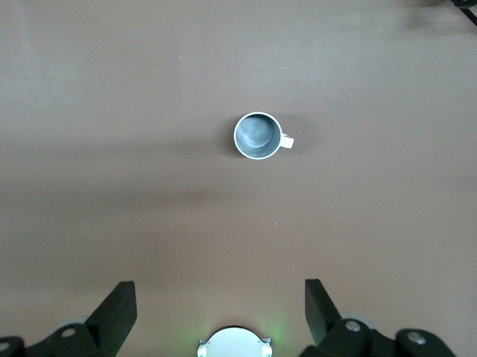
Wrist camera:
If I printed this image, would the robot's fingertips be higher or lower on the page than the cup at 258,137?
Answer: lower
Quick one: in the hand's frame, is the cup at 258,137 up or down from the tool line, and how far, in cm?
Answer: up by 9.6 centimeters
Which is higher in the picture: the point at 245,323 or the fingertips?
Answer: the fingertips
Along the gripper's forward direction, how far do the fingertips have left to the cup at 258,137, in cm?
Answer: 43.3 centimeters
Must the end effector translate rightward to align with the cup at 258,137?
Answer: yes
